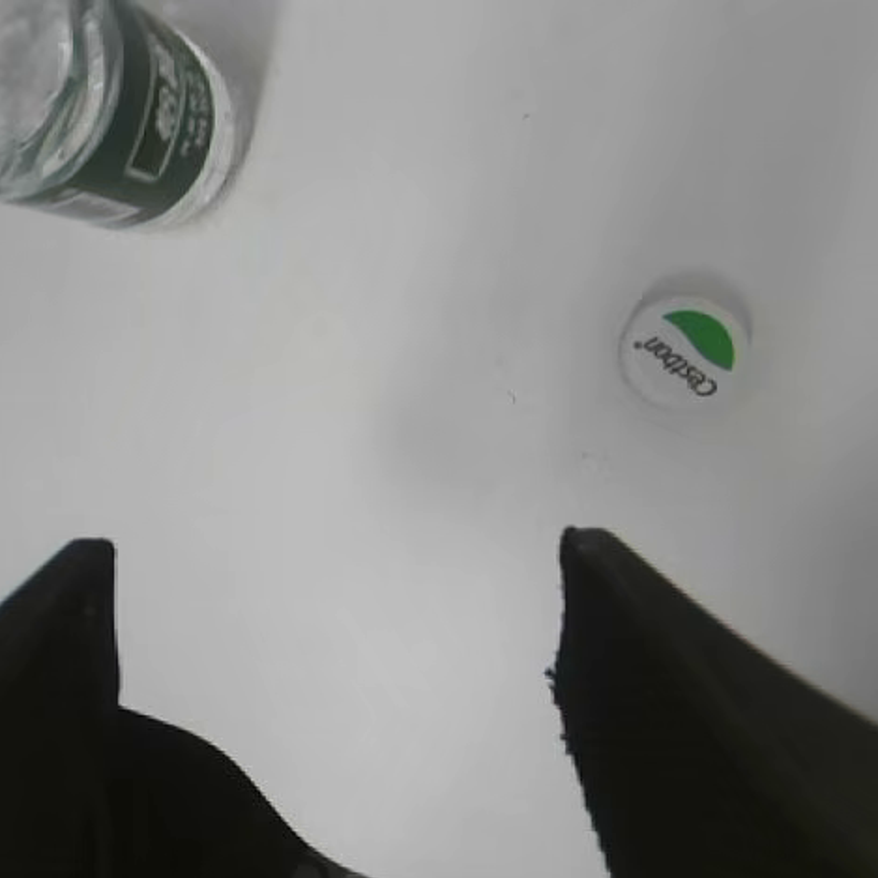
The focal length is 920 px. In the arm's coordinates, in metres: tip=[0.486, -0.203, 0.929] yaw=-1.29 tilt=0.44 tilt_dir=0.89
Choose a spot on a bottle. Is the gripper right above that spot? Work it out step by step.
Bottle: pixel (70, 107)
Where the gripper would land: (459, 467)
Error right in the picture ≈ -0.069 m
Error up in the picture ≈ 0.081 m
Picture right, in the arm's axes = (cos(yaw), sin(yaw)) = (cos(-1.29), sin(-1.29)) = (0.277, -0.961)
Picture up, in the arm's axes = (-sin(yaw), cos(yaw)) = (0.961, 0.277)
Move = error right × picture right + error up × picture up = -0.069 × (0.277, -0.961) + 0.081 × (0.961, 0.277) = (0.059, 0.089) m
New position = tip + move = (0.486, -0.203) + (0.059, 0.089) = (0.545, -0.114) m
Length of the move = √(0.059² + 0.089²) = 0.107 m
Lined up (within 0.02 m)? 0.107 ≥ 0.02, so no
